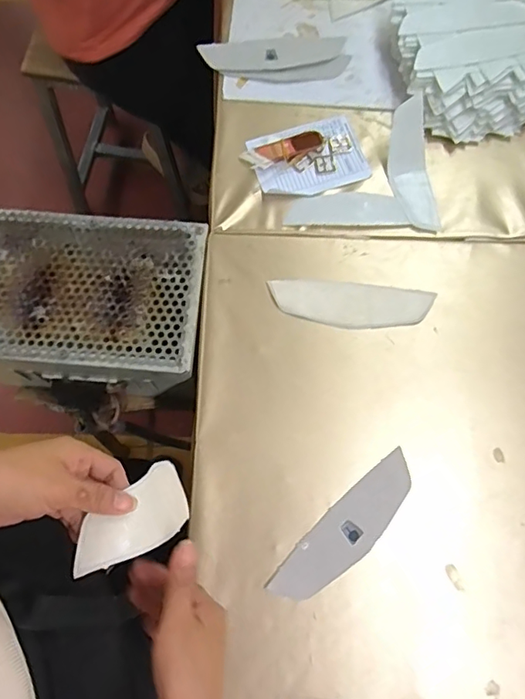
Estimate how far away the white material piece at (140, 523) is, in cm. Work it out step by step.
Opposite edges: (73, 569), (182, 485)
Real span ≈ 11.1 cm
Apparent span = √((182 − 73)² + (569 − 485)²) = 138 px
Focal length ≈ 510 px
Depth = focal length × real span / apparent span = 510 × 11.1 / 138 = 41.0 cm
